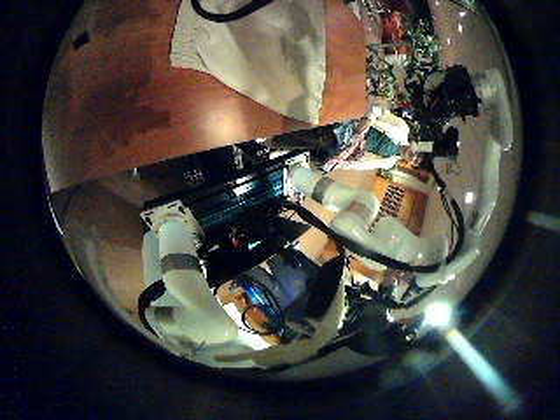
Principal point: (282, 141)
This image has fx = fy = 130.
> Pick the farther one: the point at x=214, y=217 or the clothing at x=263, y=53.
the point at x=214, y=217
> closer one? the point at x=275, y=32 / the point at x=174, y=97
the point at x=174, y=97
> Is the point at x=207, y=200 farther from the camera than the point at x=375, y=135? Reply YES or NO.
NO
